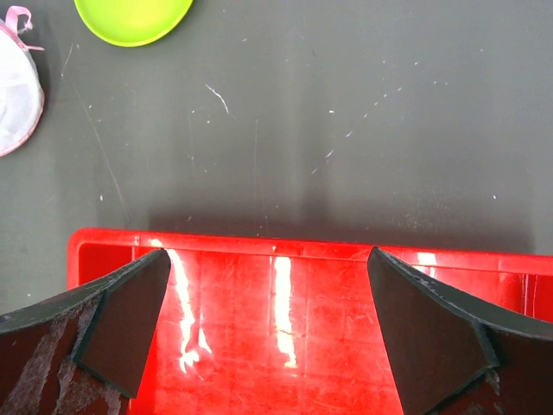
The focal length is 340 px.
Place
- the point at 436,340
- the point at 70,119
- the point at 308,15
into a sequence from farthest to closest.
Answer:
1. the point at 70,119
2. the point at 308,15
3. the point at 436,340

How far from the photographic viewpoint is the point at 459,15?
1.029 feet

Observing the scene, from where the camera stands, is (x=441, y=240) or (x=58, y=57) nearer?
(x=441, y=240)

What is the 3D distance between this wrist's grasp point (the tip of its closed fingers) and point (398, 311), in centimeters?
5.9

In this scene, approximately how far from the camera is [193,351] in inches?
14.60

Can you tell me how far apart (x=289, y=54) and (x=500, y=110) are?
0.683ft

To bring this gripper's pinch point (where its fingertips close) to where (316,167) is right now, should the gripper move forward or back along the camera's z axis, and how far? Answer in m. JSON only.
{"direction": "forward", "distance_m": 0.194}

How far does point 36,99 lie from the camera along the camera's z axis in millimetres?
377

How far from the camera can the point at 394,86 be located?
12.86 inches

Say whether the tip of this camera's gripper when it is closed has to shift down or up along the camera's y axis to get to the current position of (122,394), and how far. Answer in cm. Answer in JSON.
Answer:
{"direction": "down", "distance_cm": 3.7}

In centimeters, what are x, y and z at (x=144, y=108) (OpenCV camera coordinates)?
(-14.8, -11.4, 37.8)

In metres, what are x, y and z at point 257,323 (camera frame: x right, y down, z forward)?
(-0.019, 0.119, 0.356)

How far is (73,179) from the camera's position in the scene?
39.9 cm

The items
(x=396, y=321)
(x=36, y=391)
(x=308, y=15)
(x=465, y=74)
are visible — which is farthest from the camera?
(x=308, y=15)

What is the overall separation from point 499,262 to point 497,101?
6.26 inches

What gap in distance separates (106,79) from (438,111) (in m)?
0.361

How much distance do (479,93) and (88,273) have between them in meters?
0.407

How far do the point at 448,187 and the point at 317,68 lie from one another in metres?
0.173

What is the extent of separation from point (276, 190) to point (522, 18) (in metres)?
0.275

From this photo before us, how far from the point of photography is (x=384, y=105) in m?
0.329

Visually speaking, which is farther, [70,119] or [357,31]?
[70,119]

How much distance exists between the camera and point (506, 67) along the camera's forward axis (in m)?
0.307

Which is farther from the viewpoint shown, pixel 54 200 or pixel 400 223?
pixel 54 200

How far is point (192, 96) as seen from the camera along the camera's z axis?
1.204 feet

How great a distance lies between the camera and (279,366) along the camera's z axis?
0.353m

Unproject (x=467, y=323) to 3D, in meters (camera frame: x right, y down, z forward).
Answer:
(0.043, 0.026, 0.076)

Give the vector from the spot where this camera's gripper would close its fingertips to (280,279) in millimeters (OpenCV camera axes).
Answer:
(8, 51, 200)
